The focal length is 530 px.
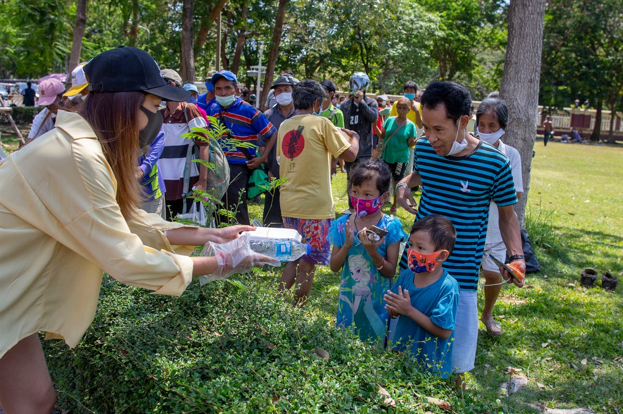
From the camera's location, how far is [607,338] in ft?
16.7

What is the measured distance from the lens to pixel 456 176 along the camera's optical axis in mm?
3135

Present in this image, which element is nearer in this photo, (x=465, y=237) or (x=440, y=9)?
(x=465, y=237)

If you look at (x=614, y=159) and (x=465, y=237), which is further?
(x=614, y=159)

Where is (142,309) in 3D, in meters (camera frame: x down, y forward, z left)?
(0.64, 3.31, 1.05)

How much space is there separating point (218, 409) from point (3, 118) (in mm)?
24850

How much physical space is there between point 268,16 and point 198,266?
1795 centimetres

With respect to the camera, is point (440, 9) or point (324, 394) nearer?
point (324, 394)

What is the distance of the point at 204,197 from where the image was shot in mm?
3752

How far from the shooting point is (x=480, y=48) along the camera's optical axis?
167 feet

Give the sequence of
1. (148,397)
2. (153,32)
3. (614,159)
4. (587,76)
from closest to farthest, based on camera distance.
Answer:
(148,397)
(153,32)
(614,159)
(587,76)

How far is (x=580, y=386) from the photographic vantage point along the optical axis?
4176 millimetres

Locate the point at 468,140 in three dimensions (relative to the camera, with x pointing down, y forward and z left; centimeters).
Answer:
(-39, 312, -92)

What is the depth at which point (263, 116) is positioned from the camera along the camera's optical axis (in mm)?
6203

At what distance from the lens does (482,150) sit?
10.2 feet

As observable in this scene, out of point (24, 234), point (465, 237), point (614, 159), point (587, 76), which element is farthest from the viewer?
point (587, 76)

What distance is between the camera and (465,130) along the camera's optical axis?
3.10 m

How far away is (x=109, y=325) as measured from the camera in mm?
3102

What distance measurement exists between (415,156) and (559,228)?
7288 mm

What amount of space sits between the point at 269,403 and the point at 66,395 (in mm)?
1740

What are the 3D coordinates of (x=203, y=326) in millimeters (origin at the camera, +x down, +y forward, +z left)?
(653, 2893, 590)

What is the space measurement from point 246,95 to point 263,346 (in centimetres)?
1352

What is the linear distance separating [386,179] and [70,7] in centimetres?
1981
